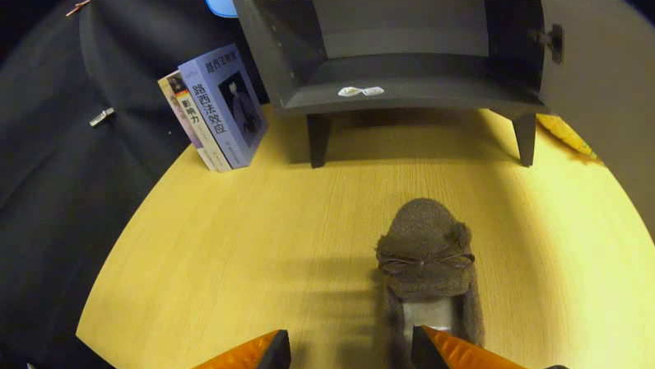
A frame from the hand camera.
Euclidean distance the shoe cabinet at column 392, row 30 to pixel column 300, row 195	41.4 cm
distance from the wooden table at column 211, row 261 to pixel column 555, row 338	41.8 cm
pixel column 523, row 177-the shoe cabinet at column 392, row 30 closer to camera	pixel column 523, row 177
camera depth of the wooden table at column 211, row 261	32.8 cm
